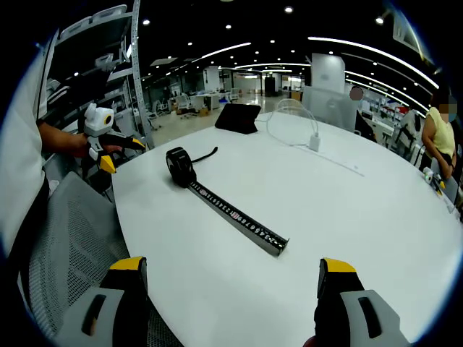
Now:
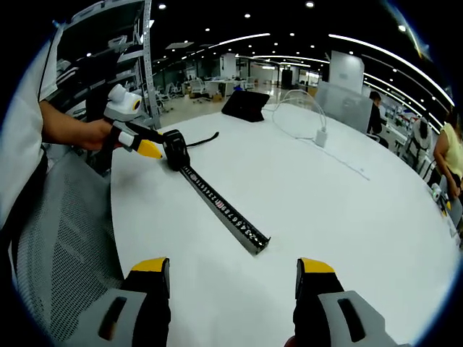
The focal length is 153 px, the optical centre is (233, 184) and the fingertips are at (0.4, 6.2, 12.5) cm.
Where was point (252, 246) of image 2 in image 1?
[273, 249]
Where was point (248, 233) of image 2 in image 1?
[268, 238]
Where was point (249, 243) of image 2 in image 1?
[271, 246]
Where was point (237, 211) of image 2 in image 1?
[254, 219]
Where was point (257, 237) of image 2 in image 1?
[276, 240]
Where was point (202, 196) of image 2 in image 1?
[215, 209]
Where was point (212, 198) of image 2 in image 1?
[226, 210]
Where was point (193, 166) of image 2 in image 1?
[200, 182]
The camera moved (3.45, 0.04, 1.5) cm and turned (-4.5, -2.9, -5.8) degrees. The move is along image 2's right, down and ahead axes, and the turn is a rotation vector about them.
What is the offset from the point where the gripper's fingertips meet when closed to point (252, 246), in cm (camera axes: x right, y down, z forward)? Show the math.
Same point in image 1: (273, 249)
Lens distortion: too large to triangulate
Estimated depth ≈ 19.5 cm
Right of the camera ≈ 2.5 cm
Down from the camera ≈ 8.5 cm
Offset = (right, down, depth) - fingertips = (2.5, 8.5, 19.5) - (0.4, 6.2, 12.5) = (2.1, 2.3, 7.0) cm
Would closing now pinch that exact spot? no
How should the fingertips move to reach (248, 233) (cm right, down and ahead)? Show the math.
Same point in image 1: (268, 238)
Lens distortion: too large to triangulate
Estimated depth ≈ 20.7 cm
Right of the camera ≈ 2.1 cm
Down from the camera ≈ 7.0 cm
Offset = (right, down, depth) - fingertips = (2.1, 7.0, 20.7) - (0.4, 6.2, 12.5) = (1.7, 0.8, 8.2) cm
Would closing now pinch that exact spot? no
